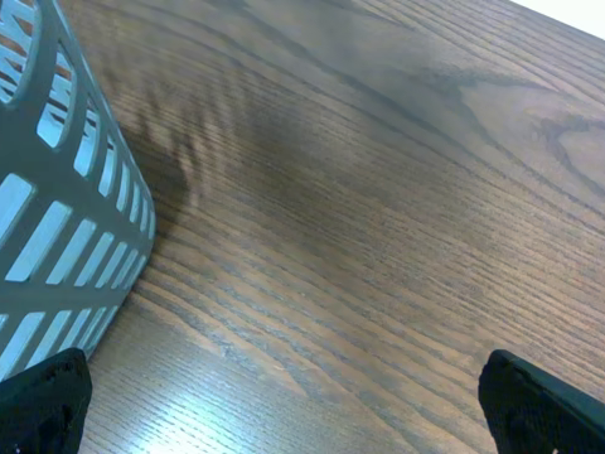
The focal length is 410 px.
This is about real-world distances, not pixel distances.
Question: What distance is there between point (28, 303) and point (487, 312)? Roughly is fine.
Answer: 0.27 m

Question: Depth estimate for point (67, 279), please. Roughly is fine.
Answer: 0.14 m

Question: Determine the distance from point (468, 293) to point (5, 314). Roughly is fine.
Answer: 0.27 m

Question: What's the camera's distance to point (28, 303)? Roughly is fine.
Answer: 0.12 m

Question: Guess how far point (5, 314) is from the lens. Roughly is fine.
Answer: 0.11 m

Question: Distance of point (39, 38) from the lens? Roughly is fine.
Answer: 0.09 m

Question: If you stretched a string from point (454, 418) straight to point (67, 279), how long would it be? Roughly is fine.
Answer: 0.25 m

